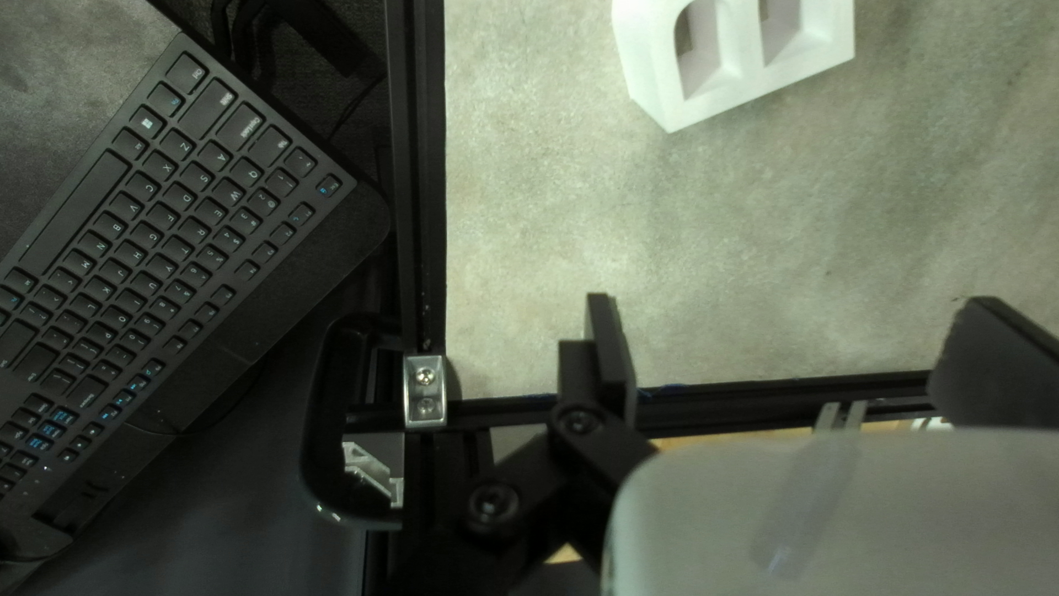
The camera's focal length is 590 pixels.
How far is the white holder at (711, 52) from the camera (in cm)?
19.0
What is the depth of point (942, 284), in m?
0.310
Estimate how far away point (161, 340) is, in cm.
43.3
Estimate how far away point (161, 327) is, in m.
0.427
